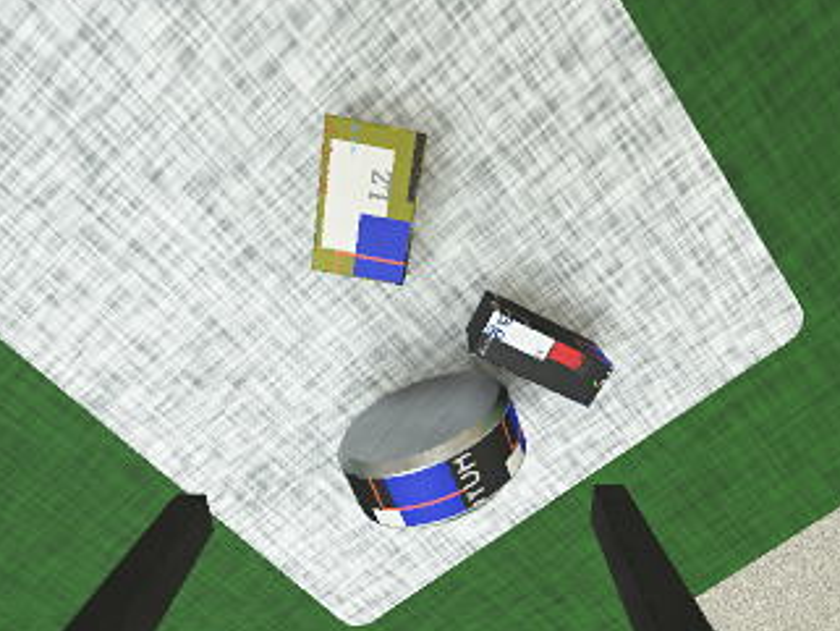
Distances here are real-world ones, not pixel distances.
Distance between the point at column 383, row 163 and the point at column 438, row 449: 12 cm
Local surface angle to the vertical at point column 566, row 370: 90°
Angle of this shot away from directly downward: 16°
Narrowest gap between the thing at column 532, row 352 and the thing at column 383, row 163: 4 cm
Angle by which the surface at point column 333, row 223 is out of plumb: 90°
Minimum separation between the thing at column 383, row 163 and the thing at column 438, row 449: 6 cm
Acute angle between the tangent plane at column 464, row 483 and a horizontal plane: 20°
